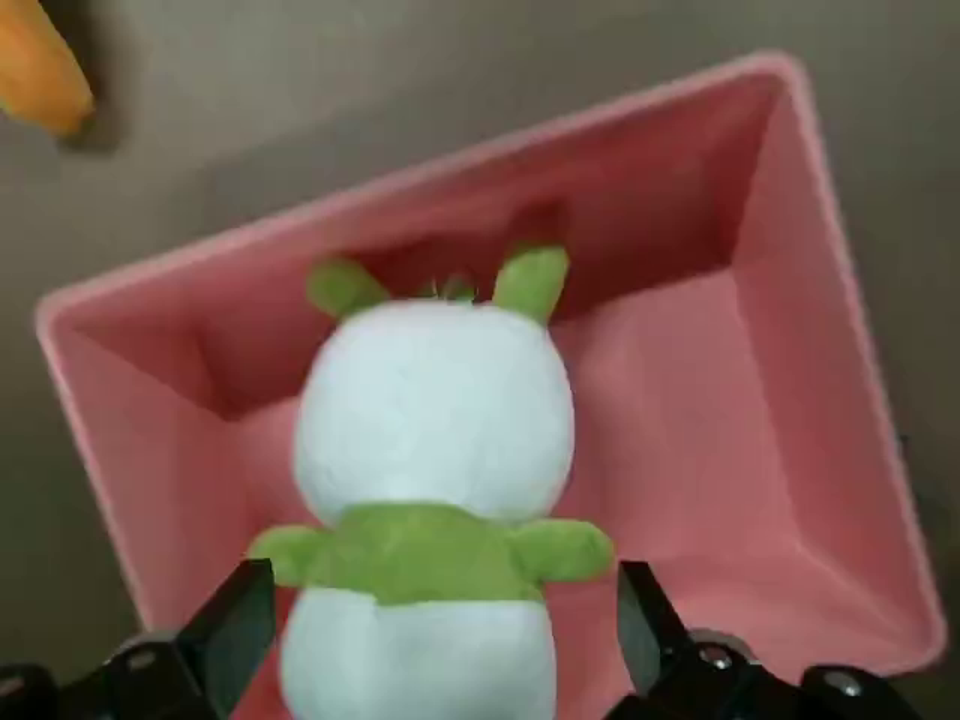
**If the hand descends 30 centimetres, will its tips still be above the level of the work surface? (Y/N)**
N

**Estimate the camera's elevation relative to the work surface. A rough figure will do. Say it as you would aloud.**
thirty-two centimetres

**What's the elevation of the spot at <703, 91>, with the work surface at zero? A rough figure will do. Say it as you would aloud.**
nine centimetres

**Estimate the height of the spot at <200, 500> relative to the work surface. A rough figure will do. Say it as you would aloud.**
four centimetres

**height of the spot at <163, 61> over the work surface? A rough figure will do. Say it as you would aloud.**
zero centimetres

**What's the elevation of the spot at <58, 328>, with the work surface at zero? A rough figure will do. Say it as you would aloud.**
nine centimetres

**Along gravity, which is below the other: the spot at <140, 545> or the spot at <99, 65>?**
the spot at <99, 65>

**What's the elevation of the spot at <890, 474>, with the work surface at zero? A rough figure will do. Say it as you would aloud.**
eight centimetres

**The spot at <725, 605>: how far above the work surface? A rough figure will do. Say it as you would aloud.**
four centimetres

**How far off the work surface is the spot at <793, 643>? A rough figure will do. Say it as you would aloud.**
eight centimetres

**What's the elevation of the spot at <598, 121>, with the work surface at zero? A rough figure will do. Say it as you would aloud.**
nine centimetres

